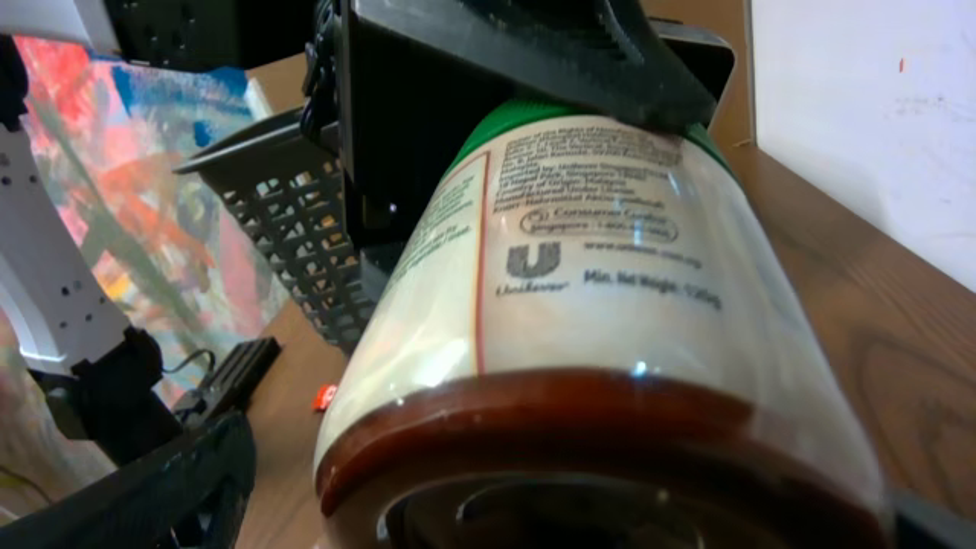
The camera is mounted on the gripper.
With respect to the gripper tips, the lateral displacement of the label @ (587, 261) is 1.2 cm to the right.
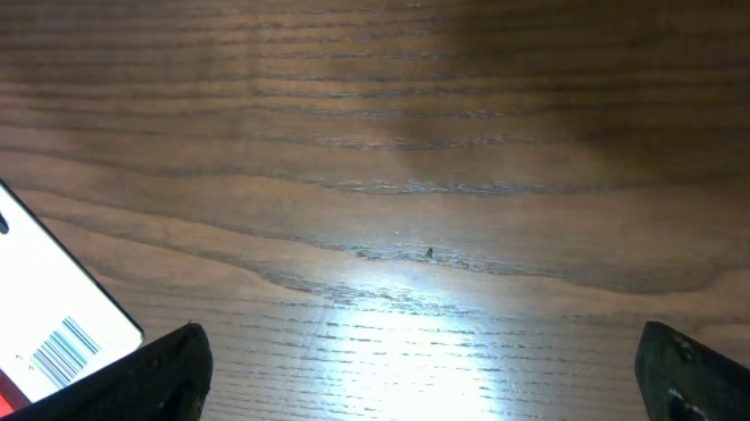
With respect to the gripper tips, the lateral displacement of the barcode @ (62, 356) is 16.8 cm to the left.
